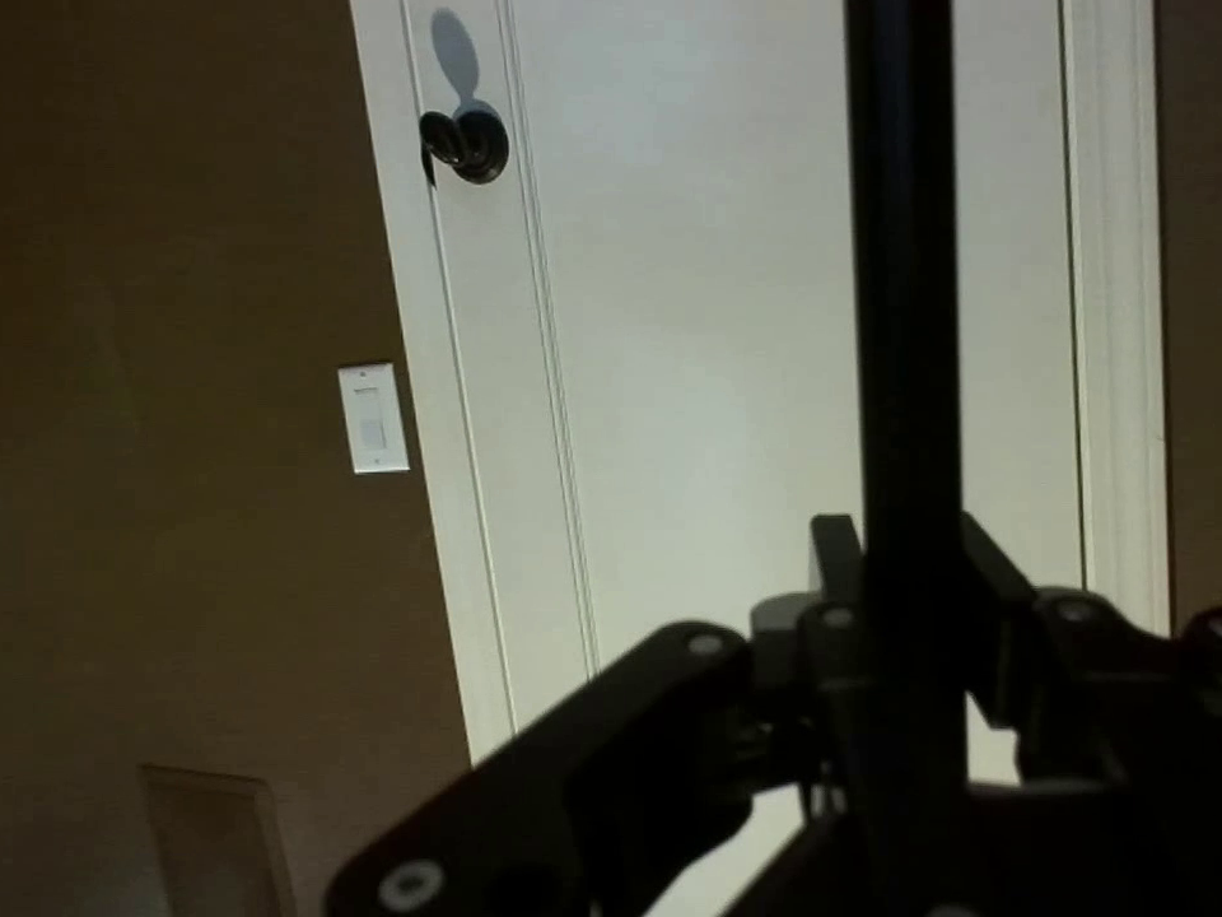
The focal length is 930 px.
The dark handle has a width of eight centimetres.
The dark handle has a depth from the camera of eighty-nine centimetres.
